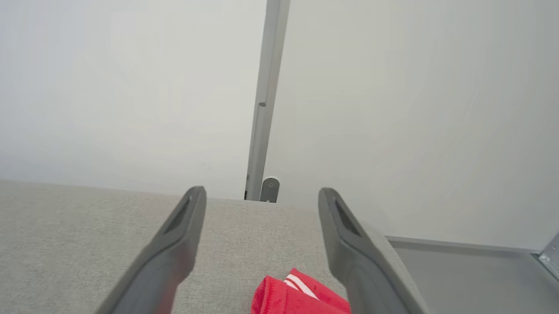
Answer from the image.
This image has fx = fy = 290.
(1) From where this photo was taken, how far away is point [138, 36]?
(A) 67.3 inches (B) 18.4 inches (C) 35.2 inches
Solution: (B) 18.4 inches
(2) What's the depth to point [84, 119]?
(A) 21.2 inches (B) 10.0 inches
Solution: (A) 21.2 inches
(3) how far away is point [138, 36] from point [84, 119]
(A) 8.3 inches (B) 4.7 inches (C) 2.6 inches (D) 14.8 inches
Solution: (A) 8.3 inches
